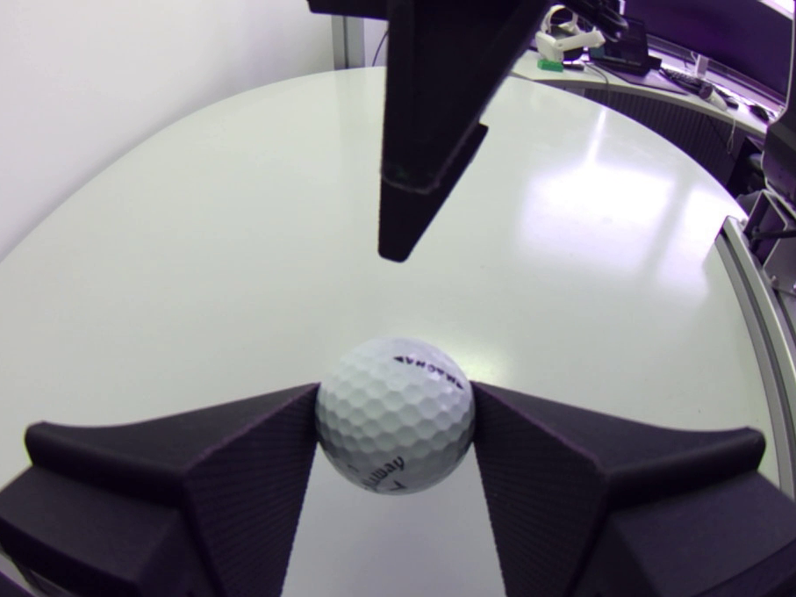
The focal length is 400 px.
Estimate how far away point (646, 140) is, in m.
0.557
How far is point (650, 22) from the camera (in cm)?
113.1
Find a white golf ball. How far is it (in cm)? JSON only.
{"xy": [396, 392], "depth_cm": 11.1}
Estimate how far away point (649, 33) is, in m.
1.141
